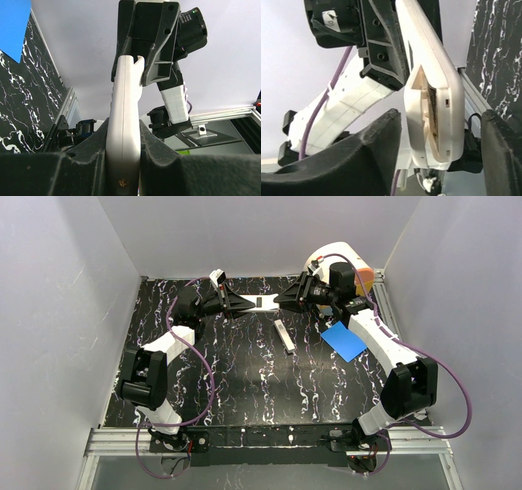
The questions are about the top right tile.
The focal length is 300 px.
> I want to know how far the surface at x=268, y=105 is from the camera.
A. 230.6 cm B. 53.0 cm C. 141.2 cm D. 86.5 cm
D. 86.5 cm
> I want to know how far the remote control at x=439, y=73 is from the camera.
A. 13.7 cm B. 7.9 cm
A. 13.7 cm
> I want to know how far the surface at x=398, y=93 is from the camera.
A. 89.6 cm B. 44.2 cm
A. 89.6 cm
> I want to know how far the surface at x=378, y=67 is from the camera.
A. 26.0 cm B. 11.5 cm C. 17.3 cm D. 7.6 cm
A. 26.0 cm
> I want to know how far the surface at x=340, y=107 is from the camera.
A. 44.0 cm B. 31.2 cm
A. 44.0 cm
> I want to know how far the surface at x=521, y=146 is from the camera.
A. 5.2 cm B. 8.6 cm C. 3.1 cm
B. 8.6 cm
